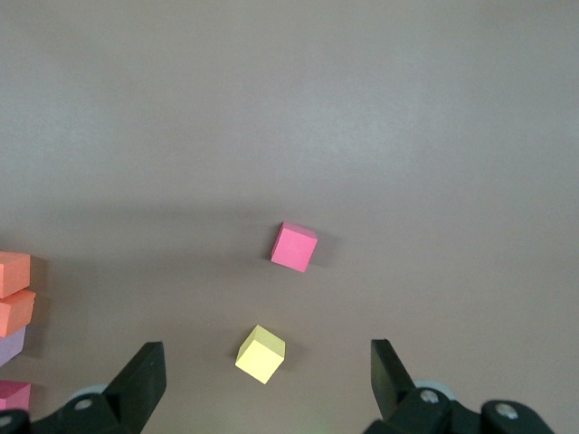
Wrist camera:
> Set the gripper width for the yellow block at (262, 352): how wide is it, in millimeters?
70 mm
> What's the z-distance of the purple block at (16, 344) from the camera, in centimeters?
63.7 cm
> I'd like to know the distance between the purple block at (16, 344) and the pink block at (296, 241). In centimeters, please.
55.2 cm
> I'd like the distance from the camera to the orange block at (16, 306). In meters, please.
0.600 m
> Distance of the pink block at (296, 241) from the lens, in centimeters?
56.7 cm
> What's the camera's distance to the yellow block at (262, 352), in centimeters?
59.7 cm
